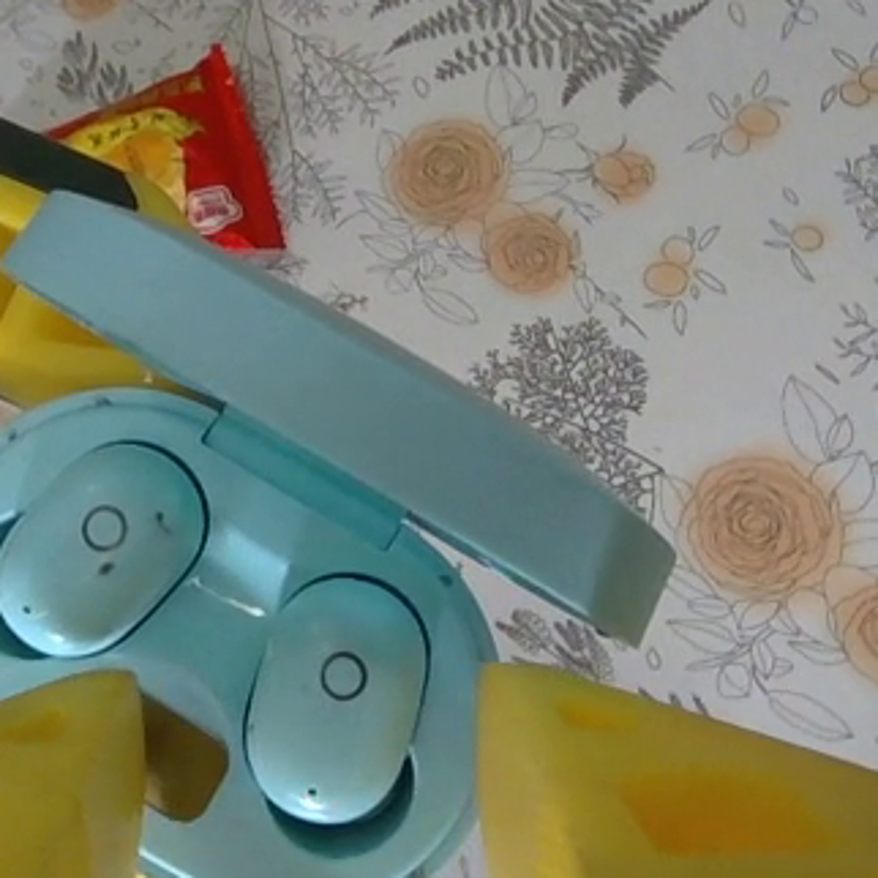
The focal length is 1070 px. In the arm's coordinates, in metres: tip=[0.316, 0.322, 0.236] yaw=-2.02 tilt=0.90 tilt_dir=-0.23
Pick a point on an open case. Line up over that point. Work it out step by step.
Open case: pixel (314, 394)
Spot straight below the gripper: (310, 718)
Error right in the picture ≈ 0.009 m
Error up in the picture ≈ 0.018 m
Picture right, in the arm's axes = (cos(yaw), sin(yaw)) = (cos(-2.02), sin(-2.02)) = (-0.434, -0.901)
Picture up, in the arm's axes = (-sin(yaw), cos(yaw)) = (0.901, -0.434)
Move = error right × picture right + error up × picture up = 0.009 × (-0.434, -0.901) + 0.018 × (0.901, -0.434) = (0.012, -0.016) m
Target = tip + move = (0.316, 0.322) + (0.012, -0.016) = (0.328, 0.306) m
Length of the move = √(0.012² + (-0.016)²) = 0.02000 m
Already lined up (within 0.02 m)? 0.02000 ≥ 0.02, so no
